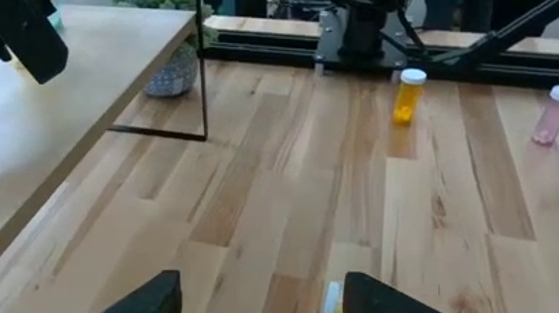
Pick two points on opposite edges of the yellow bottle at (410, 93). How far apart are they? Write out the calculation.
True size: about 6.4 cm
Opposite edges: (404, 123), (415, 69)
Size in pixels = sqrt((415 - 404)^2 + (123 - 69)^2) = 55 px
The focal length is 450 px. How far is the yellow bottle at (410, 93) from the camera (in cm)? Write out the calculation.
Distance = focal length * true size / size in pixels = 450 * 6.4 / 55 = 52.4 cm
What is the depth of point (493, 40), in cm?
57.8
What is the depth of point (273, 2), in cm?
263.5
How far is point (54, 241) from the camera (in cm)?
41.8
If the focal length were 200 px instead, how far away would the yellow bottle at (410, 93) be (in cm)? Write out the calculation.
Distance = focal length * true size / size in pixels = 200 * 6.4 / 55 = 23.3 cm
